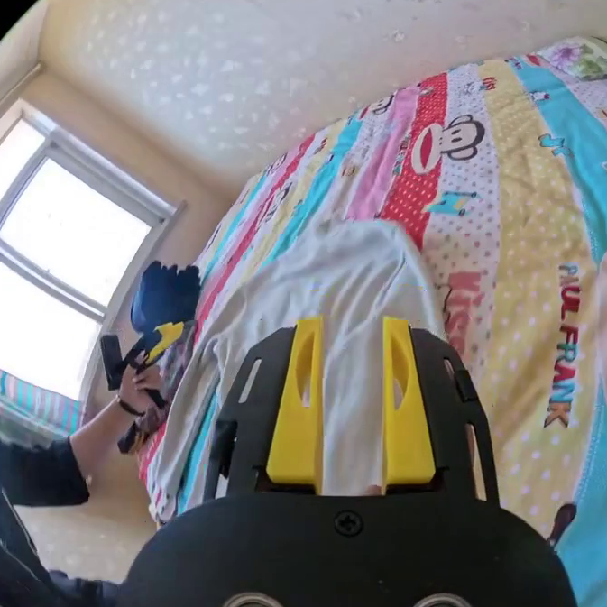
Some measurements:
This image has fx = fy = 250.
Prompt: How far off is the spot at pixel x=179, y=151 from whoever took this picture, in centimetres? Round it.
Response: 174 centimetres

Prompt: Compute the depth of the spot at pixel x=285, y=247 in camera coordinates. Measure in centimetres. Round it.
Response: 70 centimetres

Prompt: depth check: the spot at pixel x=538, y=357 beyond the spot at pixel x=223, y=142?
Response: no

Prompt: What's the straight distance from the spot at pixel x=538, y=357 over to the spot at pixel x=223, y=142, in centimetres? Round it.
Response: 195 centimetres

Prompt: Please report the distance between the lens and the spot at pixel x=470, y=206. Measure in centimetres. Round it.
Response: 33 centimetres

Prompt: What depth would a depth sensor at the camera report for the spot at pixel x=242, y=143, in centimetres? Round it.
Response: 149 centimetres

